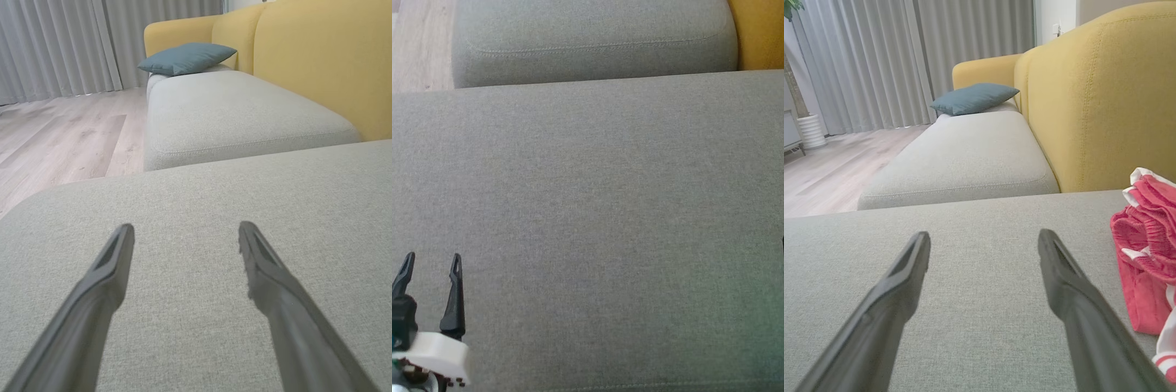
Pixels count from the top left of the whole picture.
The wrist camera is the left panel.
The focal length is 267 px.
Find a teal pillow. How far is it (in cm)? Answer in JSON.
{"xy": [188, 57], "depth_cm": 157.4}
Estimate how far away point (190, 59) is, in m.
1.558
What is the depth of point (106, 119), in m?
2.271
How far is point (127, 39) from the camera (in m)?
3.234
